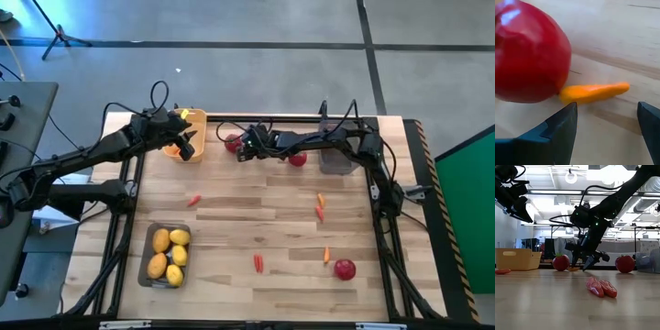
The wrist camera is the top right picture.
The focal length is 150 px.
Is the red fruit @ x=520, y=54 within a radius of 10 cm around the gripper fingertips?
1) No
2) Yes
2)
